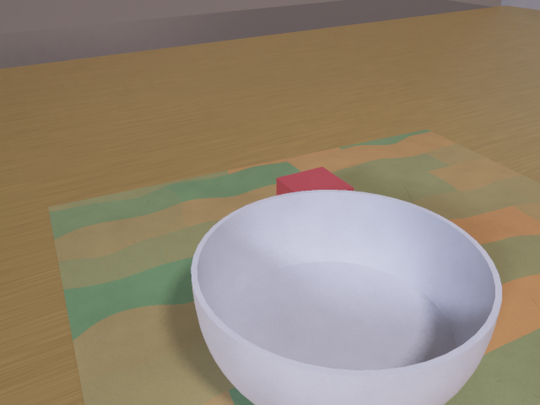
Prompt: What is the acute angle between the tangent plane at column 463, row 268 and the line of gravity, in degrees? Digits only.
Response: 5

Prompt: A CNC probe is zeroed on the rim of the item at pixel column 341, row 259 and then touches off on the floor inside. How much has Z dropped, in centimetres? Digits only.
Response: 4

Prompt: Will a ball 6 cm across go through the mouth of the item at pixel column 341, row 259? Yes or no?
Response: Yes.

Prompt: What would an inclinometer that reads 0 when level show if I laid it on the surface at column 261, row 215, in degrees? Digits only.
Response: 88

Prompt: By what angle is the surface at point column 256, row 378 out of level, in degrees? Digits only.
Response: 86

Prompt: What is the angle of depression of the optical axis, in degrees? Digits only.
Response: 29

